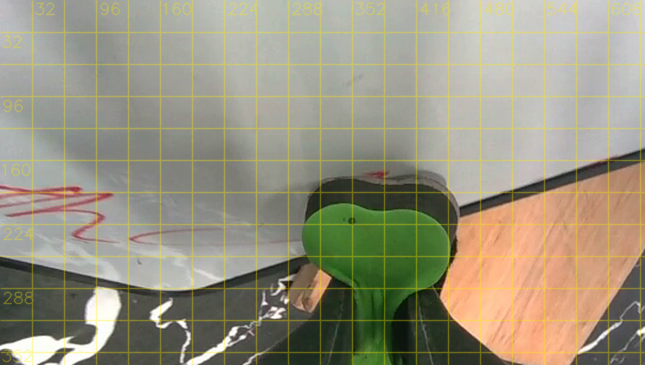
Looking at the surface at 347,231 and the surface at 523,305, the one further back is the surface at 523,305.
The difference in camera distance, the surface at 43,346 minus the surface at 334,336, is eleven centimetres.
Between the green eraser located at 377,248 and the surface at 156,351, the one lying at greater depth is the surface at 156,351.
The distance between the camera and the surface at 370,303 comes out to thirteen centimetres.
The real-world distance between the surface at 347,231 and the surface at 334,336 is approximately three centimetres.
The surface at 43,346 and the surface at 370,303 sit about fourteen centimetres from each other.
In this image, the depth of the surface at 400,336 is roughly thirteen centimetres.
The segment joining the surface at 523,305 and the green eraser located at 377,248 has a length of twenty-one centimetres.
